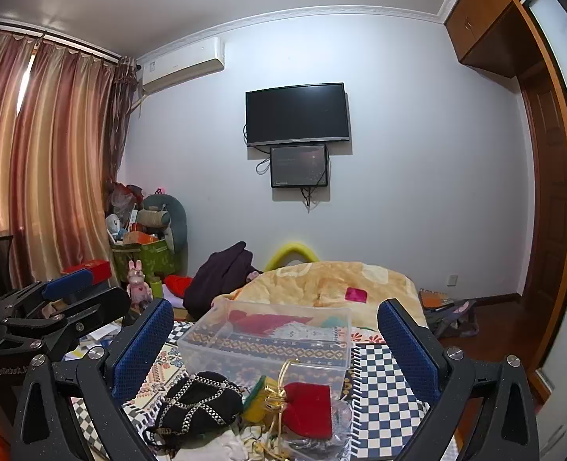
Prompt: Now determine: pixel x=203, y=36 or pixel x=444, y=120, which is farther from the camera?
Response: Pixel x=203, y=36 is more distant.

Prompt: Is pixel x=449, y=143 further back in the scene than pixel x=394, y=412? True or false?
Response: True.

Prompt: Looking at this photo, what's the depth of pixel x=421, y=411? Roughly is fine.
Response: Roughly 0.2 meters.

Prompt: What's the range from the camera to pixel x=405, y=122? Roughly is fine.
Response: About 1.5 meters.

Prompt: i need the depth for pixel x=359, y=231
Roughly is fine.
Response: 1.7 meters.

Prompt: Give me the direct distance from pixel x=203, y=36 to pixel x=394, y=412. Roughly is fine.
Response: It's about 2.6 meters.

